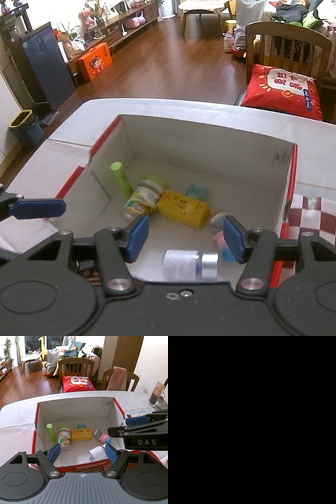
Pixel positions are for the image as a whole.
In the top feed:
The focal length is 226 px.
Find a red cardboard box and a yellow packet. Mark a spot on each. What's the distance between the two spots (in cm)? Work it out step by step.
Red cardboard box: pixel (293, 172), depth ≈ 24.0 cm
Yellow packet: pixel (184, 209), depth ≈ 31.4 cm
Gap in the image plane ≈ 13.7 cm
Depth gap = 31.4 − 24.0 = 7.4 cm
Straight-line distance = √(gap in the image plane² + depth gap²) = √(13.7² + 7.4²) = 15.6 cm
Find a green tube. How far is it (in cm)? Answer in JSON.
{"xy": [121, 174], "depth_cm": 32.2}
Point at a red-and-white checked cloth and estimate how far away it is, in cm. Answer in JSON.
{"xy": [325, 218], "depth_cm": 29.2}
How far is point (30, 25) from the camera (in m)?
1.623
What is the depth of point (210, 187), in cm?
36.7
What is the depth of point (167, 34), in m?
3.133
